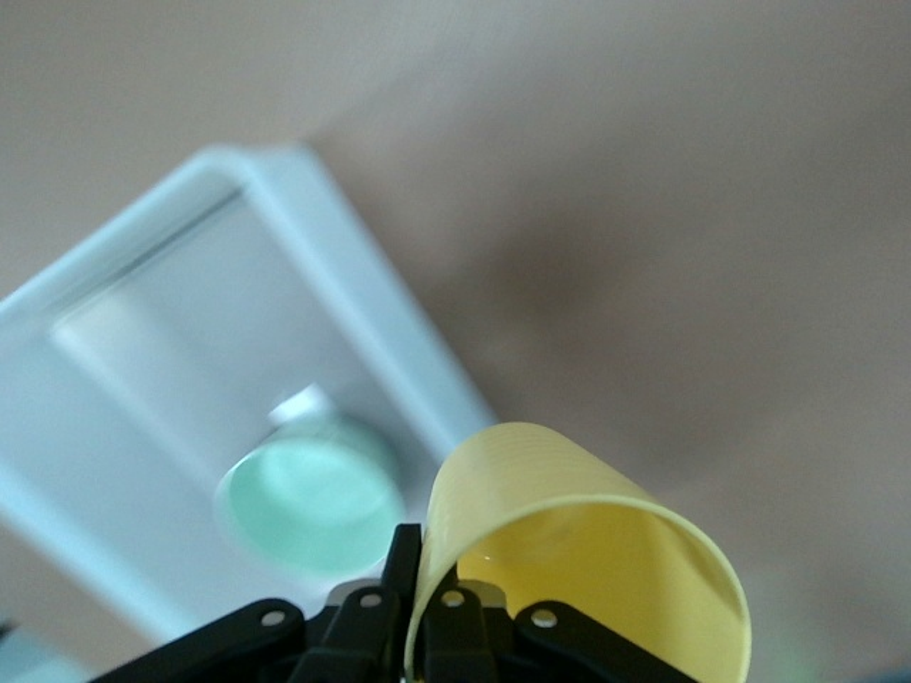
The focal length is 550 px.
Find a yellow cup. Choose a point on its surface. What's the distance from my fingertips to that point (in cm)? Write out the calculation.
Where the fingertips would meet: at (425, 556), depth ≈ 16.4 cm
Yellow cup: at (608, 548), depth ≈ 19.4 cm
Ahead = object depth - fingertip depth = 19.4 - 16.4 = 3.0 cm
Right of the fingertips ≈ 6.3 cm
Down from the fingertips ≈ 0.9 cm
Distance = sqrt(ahead^2 + right^2 + down^2) = sqrt(3.0^2 + 6.3^2 + 0.9^2) = 7.0 cm
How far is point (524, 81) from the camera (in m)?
0.282
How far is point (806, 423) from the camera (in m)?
0.371
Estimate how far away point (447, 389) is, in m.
0.354
